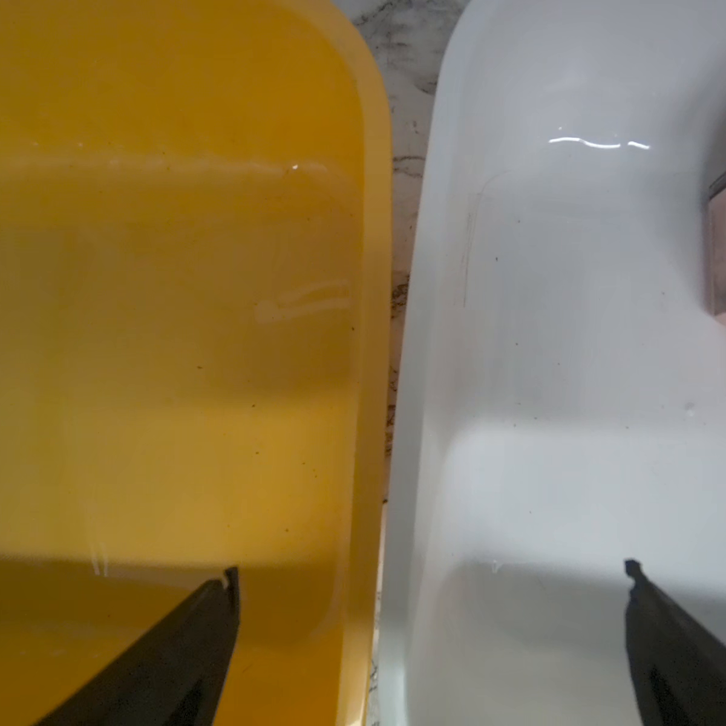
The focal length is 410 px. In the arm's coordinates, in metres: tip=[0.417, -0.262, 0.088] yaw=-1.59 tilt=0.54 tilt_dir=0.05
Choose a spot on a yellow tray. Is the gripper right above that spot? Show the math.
Yellow tray: pixel (111, 177)
Going straight down, the gripper lands at: (421, 583)
Error right in the picture ≈ -0.141 m
Error up in the picture ≈ 0.138 m
Picture right, in the arm's axes = (cos(yaw), sin(yaw)) = (cos(-1.59), sin(-1.59)) = (-0.019, -1.000)
Picture up, in the arm's axes = (-sin(yaw), cos(yaw)) = (1.000, -0.019)
Move = error right × picture right + error up × picture up = -0.141 × (-0.019, -1.000) + 0.138 × (1.000, -0.019) = (0.141, 0.138) m
Target = tip + move = (0.417, -0.262) + (0.141, 0.138) = (0.558, -0.124) m
Length of the move = √(0.141² + 0.138²) = 0.197 m
Lined up (within 0.02 m)? 0.197 ≥ 0.02, so no
